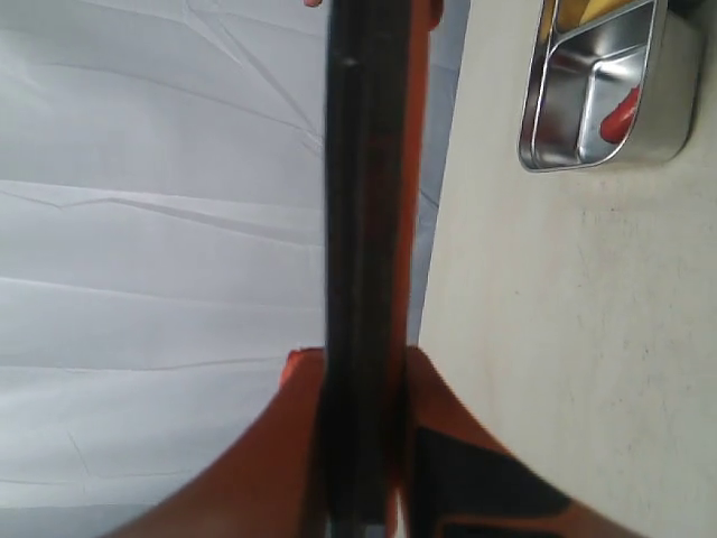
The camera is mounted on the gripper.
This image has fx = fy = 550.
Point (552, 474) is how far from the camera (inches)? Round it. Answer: 21in
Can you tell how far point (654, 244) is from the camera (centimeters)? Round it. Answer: 45cm
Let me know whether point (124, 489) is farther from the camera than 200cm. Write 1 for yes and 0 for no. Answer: 0
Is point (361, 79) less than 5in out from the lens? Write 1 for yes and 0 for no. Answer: 1
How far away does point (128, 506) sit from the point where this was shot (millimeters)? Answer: 806mm
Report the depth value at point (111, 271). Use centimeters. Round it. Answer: 77cm
